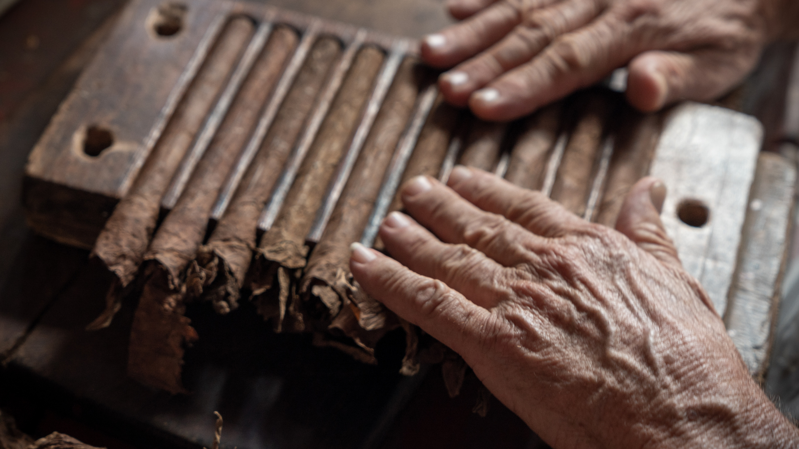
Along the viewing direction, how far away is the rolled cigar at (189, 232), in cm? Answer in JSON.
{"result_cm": 34}

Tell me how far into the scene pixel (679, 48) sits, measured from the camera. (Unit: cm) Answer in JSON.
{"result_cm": 42}

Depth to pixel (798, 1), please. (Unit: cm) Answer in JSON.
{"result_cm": 46}

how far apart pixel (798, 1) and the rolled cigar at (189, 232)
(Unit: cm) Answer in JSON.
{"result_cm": 40}

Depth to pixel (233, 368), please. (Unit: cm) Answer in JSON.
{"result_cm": 35}

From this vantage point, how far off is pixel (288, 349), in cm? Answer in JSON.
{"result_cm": 36}

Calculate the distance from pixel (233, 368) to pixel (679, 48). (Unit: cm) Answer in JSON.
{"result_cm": 30}

